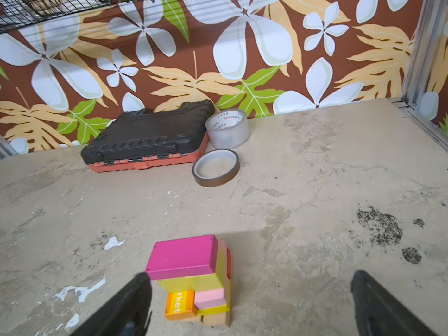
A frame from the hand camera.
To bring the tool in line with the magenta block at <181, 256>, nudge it left.
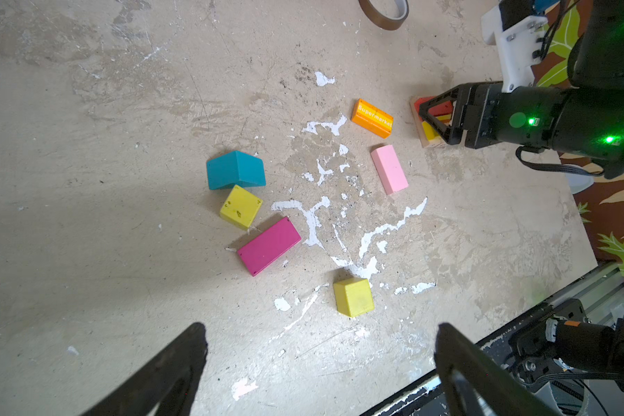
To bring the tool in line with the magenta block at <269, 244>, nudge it left.
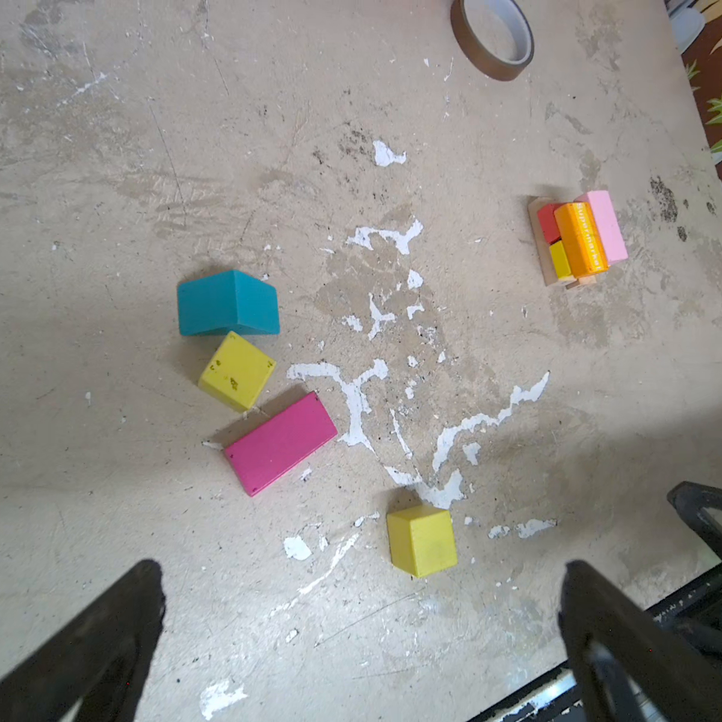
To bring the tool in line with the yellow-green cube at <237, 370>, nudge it left.
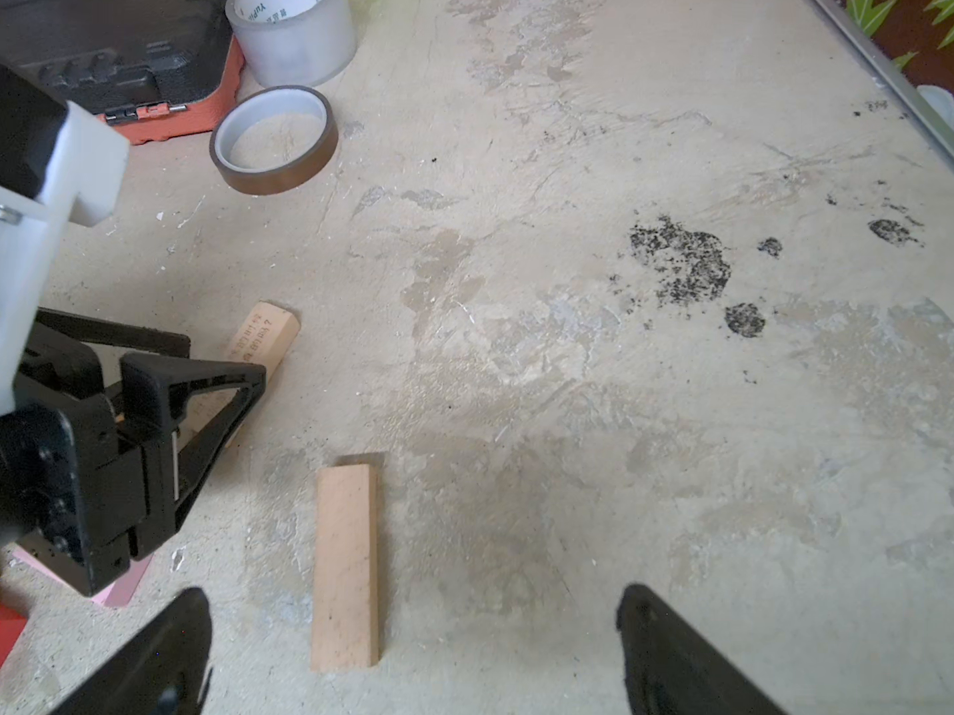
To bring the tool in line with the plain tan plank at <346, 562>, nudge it left.
